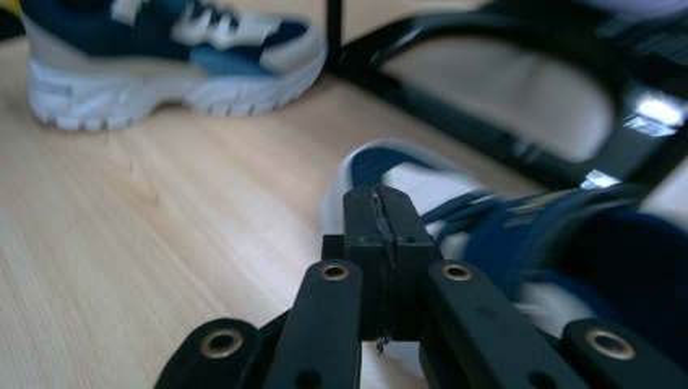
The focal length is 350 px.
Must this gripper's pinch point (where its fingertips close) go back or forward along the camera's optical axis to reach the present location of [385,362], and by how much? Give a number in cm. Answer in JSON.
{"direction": "forward", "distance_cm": 5.1}

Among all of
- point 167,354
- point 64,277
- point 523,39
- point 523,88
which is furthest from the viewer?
point 523,39

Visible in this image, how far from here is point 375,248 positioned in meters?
0.07

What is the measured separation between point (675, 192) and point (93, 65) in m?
0.40

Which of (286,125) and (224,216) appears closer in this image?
(224,216)

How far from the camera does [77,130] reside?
0.875 ft

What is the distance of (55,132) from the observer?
26.5cm

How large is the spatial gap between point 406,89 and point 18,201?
282 millimetres

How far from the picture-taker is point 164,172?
0.787 ft

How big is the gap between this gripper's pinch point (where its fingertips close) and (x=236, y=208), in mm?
132

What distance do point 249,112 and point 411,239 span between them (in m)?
0.24

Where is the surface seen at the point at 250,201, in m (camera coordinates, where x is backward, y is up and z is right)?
(-0.224, -0.005, -0.059)

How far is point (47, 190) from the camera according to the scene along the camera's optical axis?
0.23 m

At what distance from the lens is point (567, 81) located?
1.060 feet

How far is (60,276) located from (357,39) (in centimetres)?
30.0

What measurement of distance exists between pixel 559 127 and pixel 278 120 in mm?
224

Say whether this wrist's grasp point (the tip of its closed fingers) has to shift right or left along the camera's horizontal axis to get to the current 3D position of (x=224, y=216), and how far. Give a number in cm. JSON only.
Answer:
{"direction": "left", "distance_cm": 8.1}

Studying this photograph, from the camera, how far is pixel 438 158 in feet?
0.83

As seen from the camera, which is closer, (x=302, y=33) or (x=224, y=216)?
(x=224, y=216)

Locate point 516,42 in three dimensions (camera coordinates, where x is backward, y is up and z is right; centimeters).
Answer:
(-36.9, 15.9, 18.3)

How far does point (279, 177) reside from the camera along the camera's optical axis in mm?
239

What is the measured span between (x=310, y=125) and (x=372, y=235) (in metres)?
0.21

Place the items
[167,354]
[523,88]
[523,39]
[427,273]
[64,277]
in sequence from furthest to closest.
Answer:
[523,39]
[523,88]
[64,277]
[167,354]
[427,273]

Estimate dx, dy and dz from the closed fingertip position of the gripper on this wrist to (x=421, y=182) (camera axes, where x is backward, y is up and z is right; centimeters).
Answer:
(-4.9, 1.2, 2.7)

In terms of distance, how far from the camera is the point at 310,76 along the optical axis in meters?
0.29

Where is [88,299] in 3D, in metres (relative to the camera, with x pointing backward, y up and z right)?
(-0.180, -0.054, -0.131)

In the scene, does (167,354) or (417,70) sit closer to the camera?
(167,354)
